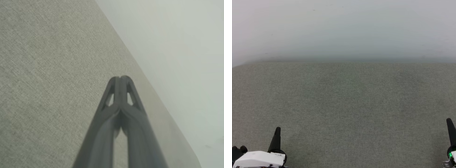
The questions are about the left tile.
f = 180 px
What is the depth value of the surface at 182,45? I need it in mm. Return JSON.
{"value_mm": 612}
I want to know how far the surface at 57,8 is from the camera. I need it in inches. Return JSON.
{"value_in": 10.1}
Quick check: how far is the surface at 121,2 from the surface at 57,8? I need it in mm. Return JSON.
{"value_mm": 374}
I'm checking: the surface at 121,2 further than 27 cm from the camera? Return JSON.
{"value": true}
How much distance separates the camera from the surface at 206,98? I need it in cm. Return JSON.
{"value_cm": 72.3}
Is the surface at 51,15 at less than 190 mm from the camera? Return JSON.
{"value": false}
